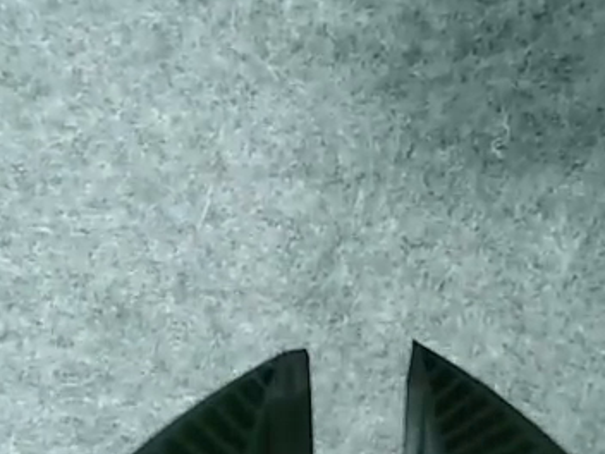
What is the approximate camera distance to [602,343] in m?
0.184

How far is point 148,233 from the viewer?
181 millimetres

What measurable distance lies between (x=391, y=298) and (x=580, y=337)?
0.155ft

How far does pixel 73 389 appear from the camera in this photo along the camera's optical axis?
7.76 inches

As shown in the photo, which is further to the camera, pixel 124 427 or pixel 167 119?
pixel 124 427

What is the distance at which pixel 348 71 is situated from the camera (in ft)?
0.544

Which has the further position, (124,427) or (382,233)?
(124,427)

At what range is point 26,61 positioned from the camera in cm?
16.9

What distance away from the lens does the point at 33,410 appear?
0.657 feet

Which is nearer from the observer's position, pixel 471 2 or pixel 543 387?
pixel 471 2

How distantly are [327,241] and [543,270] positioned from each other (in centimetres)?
5.1

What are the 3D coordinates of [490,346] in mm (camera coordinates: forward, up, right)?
(186, -29, 46)

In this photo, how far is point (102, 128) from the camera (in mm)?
173

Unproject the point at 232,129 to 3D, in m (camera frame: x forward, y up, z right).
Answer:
(0.172, 0.021, -0.015)

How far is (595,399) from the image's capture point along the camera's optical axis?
18.9 centimetres

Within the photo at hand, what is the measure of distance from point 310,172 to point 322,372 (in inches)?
2.02

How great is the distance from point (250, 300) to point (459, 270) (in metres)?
0.050

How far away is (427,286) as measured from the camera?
182mm

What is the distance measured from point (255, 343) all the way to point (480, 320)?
0.055 metres

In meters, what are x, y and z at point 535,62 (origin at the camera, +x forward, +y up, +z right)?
(0.163, 0.035, 0.050)

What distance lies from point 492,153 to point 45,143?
3.89 inches
